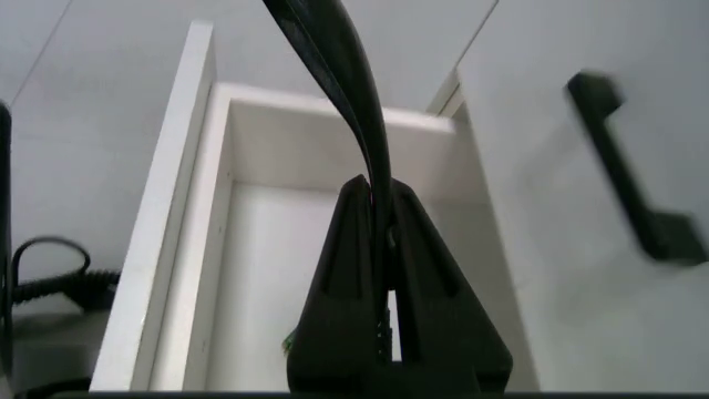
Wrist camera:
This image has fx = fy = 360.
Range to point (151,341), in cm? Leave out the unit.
19.4

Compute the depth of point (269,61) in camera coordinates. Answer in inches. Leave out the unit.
39.9

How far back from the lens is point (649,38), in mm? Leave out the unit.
165

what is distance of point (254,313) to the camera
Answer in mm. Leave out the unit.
362

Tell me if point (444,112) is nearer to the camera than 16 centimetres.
Nope.

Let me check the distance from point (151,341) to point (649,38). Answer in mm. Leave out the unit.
291

